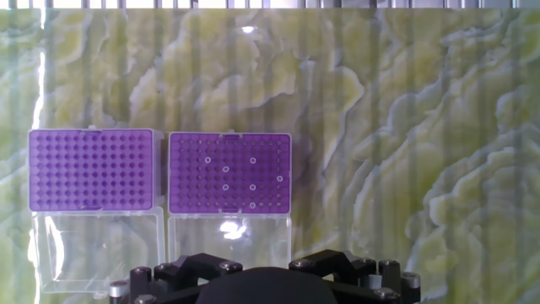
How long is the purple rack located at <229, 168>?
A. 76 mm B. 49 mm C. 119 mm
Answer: C.
